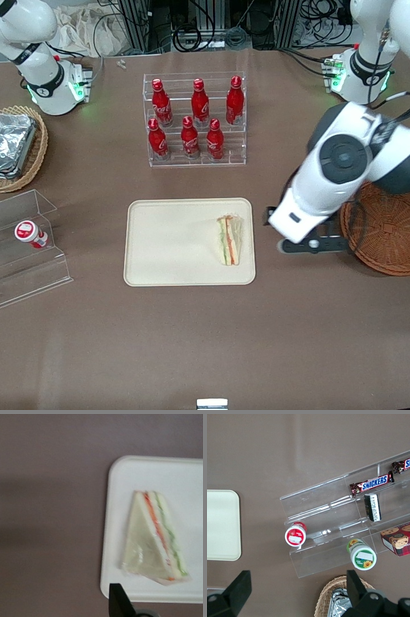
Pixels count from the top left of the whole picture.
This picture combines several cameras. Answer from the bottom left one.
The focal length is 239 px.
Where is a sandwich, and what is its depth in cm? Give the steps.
Location: (153, 538)
Opposite edges: (124, 547), (173, 532)
Size in pixels = √((173 - 124)² + (547 - 532)²) = 51 px
True size ≈ 9.2 cm
Distance = focal length × true size / size in pixels = 239 × 9.2 / 51 = 43.1 cm
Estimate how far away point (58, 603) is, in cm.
45.3
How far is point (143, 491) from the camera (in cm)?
41.0
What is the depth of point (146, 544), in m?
0.43
